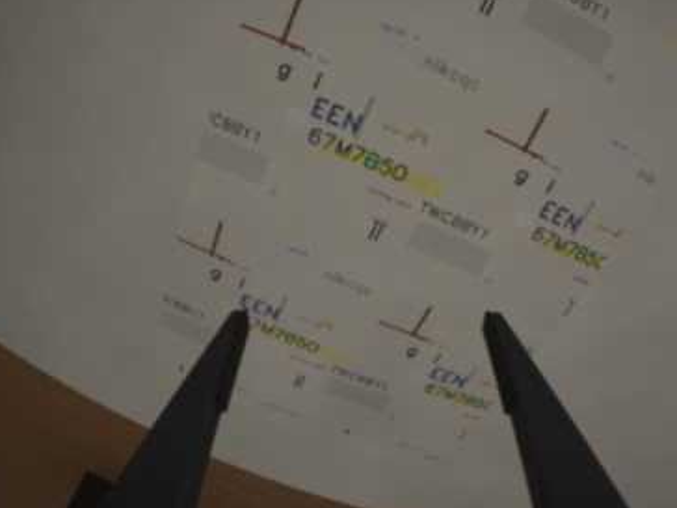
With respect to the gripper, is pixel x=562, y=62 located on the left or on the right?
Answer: right
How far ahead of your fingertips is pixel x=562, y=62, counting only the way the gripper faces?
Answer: 7.0 cm
